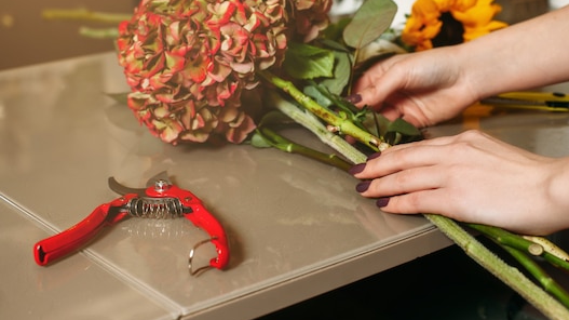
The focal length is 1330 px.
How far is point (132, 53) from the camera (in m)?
1.28
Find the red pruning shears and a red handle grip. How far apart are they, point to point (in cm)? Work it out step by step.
Red pruning shears: pixel (144, 209), depth ≈ 115.9 cm
Red handle grip: pixel (76, 235), depth ≈ 109.7 cm
Offset in the image plane ≈ 5.0 cm
Depth offset = 115.9 - 109.7 = 6.2 cm
Total distance = sqrt(offset in the image plane^2 + depth offset^2) = sqrt(5.0^2 + 6.2^2) = 8.0 cm
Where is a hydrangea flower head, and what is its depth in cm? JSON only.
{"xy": [214, 42], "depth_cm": 124.2}
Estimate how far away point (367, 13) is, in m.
1.35
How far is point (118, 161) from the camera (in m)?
1.32
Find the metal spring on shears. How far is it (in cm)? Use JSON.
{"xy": [156, 208], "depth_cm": 115.9}
